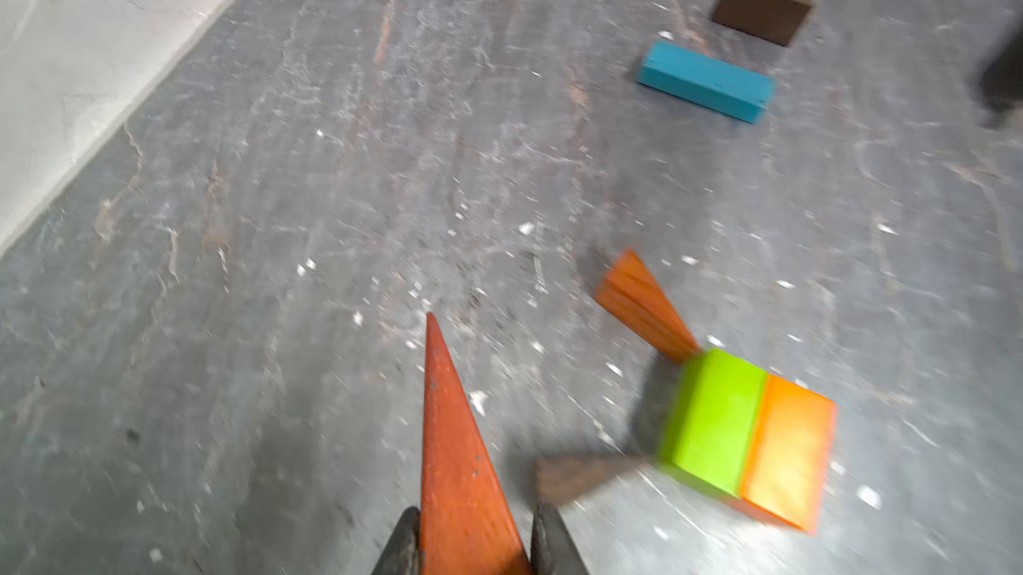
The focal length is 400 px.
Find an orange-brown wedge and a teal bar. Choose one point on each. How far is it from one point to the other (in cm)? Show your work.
Orange-brown wedge: at (460, 480), depth ≈ 8.1 cm
Teal bar: at (705, 83), depth ≈ 28.6 cm
Gap in the image plane ≈ 24.7 cm
Depth gap = 28.6 - 8.1 = 20.5 cm
Distance = sqrt(gap in the image plane^2 + depth gap^2) = sqrt(24.7^2 + 20.5^2) = 32.1 cm
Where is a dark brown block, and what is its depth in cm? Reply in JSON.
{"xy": [764, 11], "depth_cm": 30.5}
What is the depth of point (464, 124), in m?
0.301
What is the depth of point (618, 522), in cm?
20.2
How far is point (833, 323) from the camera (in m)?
0.233
